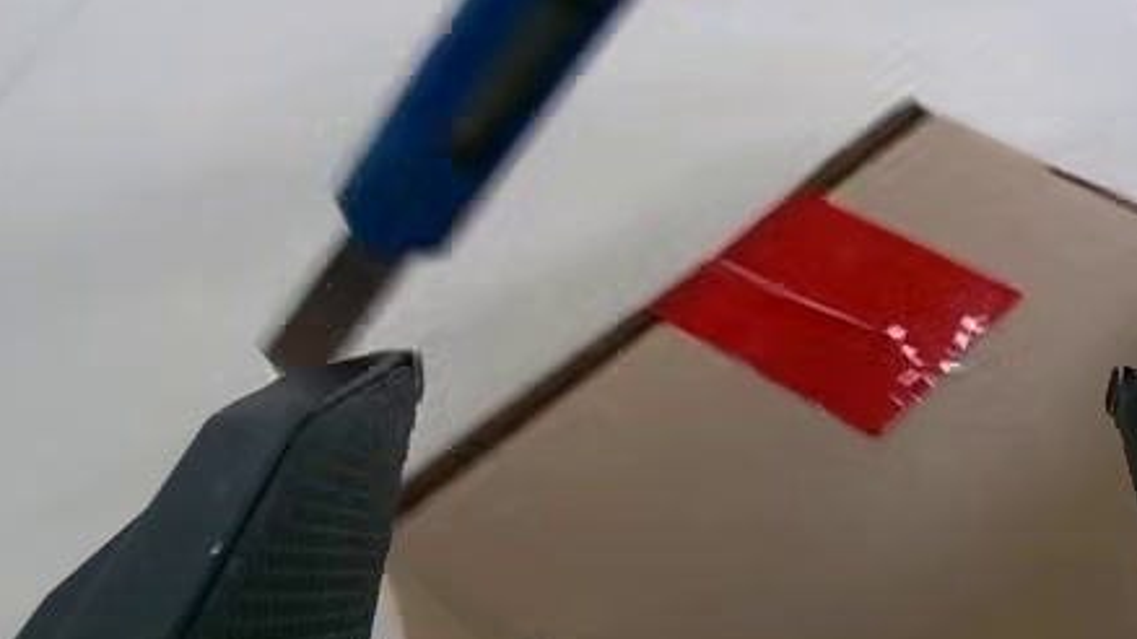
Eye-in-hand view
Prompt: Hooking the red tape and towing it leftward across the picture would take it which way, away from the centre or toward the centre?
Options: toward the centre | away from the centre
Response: toward the centre

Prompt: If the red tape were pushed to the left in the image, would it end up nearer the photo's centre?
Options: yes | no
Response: yes

